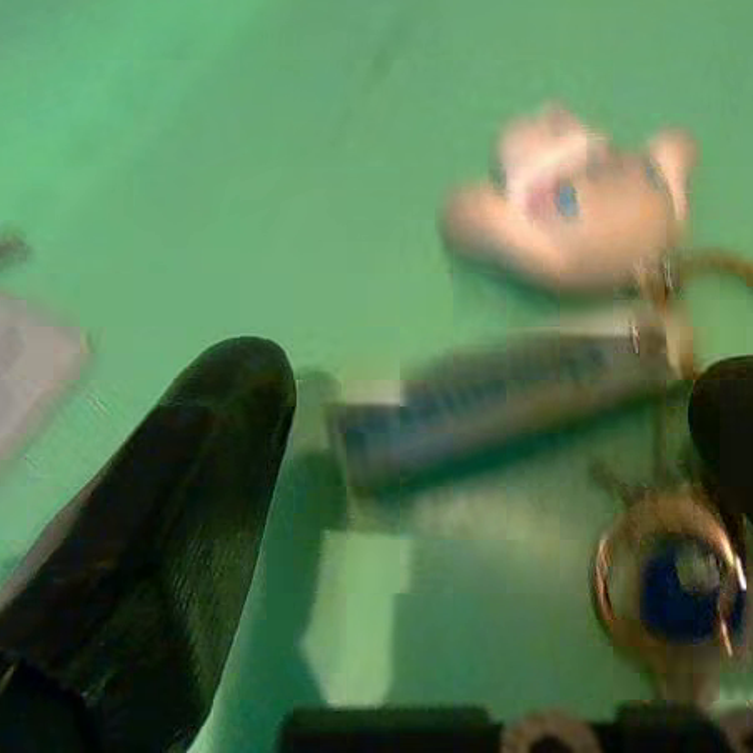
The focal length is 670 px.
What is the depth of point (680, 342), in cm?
10.5
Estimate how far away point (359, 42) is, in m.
0.170
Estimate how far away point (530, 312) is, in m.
0.120
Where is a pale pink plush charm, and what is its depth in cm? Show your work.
Position in the image: (583, 215)
Edge pixels: (551, 289), (585, 126)
Size in the image = √((585 - 551)² + (289 - 126)²) = 167 px
Actual size ≈ 2.7 cm
Depth = focal length × actual size / size in the image = 670 × 2.7 / 167 = 10.8 cm
